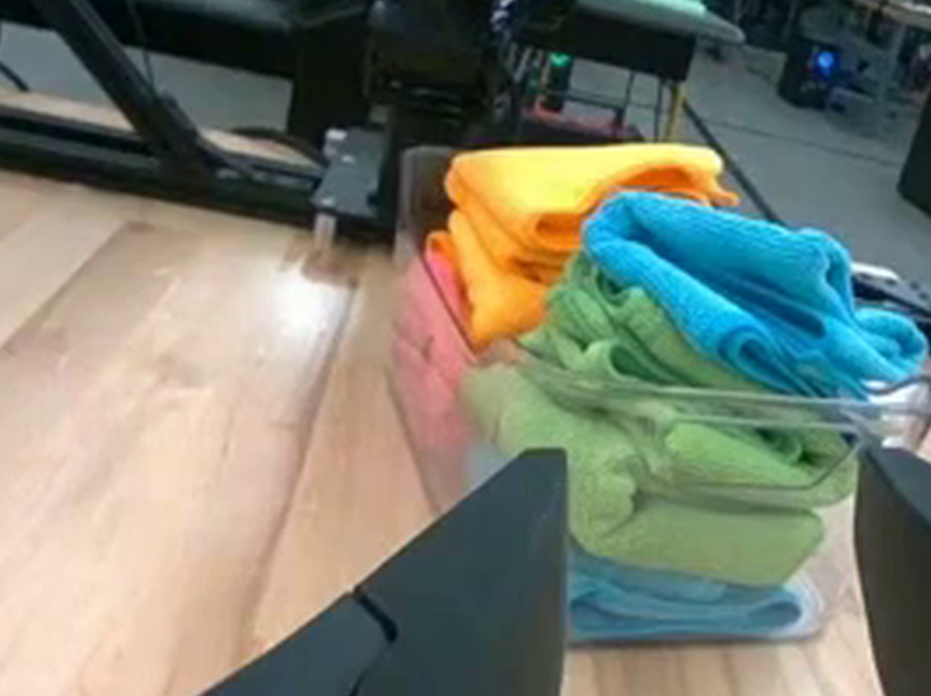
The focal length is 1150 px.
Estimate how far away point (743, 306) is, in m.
0.395
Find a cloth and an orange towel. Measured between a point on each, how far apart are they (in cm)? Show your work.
Cloth: pixel (656, 522), depth ≈ 37.8 cm
Orange towel: pixel (526, 190), depth ≈ 48.1 cm
Gap across the image ≈ 13.0 cm
Depth gap = 48.1 - 37.8 = 10.3 cm
Total distance = √(gap across the image² + depth gap²) = √(13.0² + 10.3²) = 16.6 cm
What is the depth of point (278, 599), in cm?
37.7
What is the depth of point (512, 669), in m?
0.081
